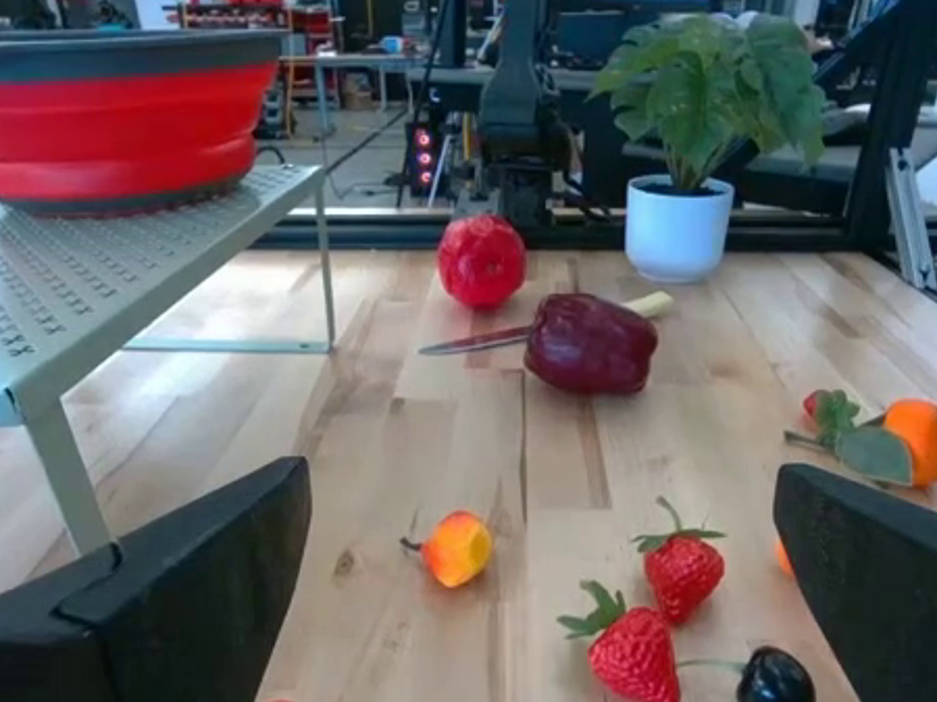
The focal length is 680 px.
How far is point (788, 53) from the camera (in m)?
0.558
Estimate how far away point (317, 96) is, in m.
3.753
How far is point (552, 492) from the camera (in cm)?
36.2
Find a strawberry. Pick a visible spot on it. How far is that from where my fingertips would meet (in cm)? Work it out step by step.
Where the fingertips would meet: at (547, 488), depth ≈ 11.0 cm
Strawberry: at (634, 667), depth ≈ 23.6 cm
Forward = object depth - fingertip depth = 23.6 - 11.0 = 12.6 cm
Right of the fingertips ≈ 4.2 cm
Down from the fingertips ≈ 8.5 cm
Straight-line distance = √(forward² + right² + down²) = √(12.6² + 4.2² + 8.5²) = 15.8 cm
